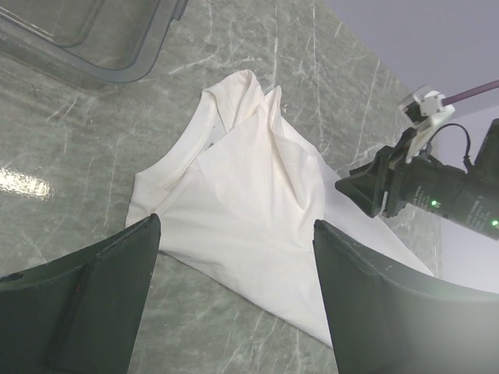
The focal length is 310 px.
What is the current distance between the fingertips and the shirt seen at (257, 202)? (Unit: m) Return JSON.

{"value_m": 0.269}

